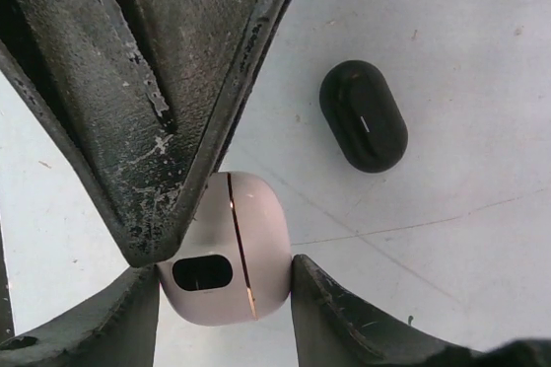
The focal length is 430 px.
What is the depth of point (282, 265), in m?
0.13
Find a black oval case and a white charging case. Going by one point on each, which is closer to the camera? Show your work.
Black oval case: at (363, 114), depth ≈ 23.2 cm
White charging case: at (240, 241), depth ≈ 12.9 cm
Comparison: 12.9 < 23.2
Closer to the camera: white charging case
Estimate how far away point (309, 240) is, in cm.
26.3
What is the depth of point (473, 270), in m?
0.30
